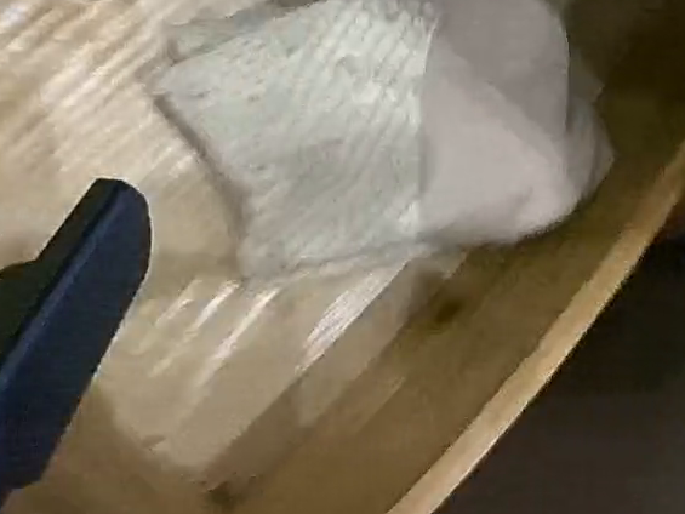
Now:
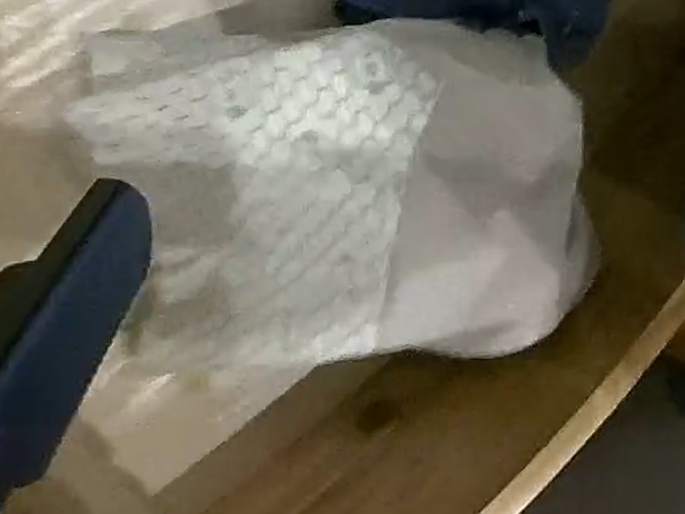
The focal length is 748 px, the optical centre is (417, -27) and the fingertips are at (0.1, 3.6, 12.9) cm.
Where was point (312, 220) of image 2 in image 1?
[358, 123]
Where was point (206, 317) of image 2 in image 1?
[289, 224]
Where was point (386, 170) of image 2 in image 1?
[406, 75]
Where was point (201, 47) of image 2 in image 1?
[260, 18]
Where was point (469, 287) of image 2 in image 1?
[488, 163]
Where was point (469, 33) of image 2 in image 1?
out of view
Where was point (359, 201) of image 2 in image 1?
[389, 100]
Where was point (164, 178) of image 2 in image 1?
[243, 113]
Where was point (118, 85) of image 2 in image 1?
[199, 52]
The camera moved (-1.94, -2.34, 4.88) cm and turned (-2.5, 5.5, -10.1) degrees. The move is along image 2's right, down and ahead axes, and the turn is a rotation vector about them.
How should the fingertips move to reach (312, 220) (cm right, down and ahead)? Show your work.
Match in image 1: (358, 123)
Lens distortion: small
With the camera's turn undone = (358, 123) rotated by (2.5, -5.5, 10.1) degrees = (263, 72)
Parallax in y = 72 − 220 = -148 px
Pixels from centre = 72 − (-27) = 99 px
Depth = (focal length × move down − pixels from centre × move ahead) ÷ parallax = (748 × (-2.34) − 99 × 4.88) ÷ (-148) = (-1750.32 − 483.12) ÷ (-148) = -2233.44 ÷ (-148) = 15.1 cm
Right of the camera ≈ -2.2 cm
Down from the camera ≈ 5.2 cm
Offset = (right, down, depth) − fingertips = (-2.2, 5.2, 15.1) − (0.1, 3.6, 12.9) = (-2.3, 1.6, 2.2) cm
Between the fingers? no
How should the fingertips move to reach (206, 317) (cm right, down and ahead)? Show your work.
Match in image 1: (289, 224)
Lens distortion: too large to triangulate
Depth by eye ≈ 15.0 cm
Right of the camera ≈ -4.7 cm
Down from the camera ≈ 7.7 cm
Offset = (right, down, depth) − fingertips = (-4.7, 7.7, 15.0) − (0.1, 3.6, 12.9) = (-4.8, 4.1, 2.1) cm
Between the fingers? no
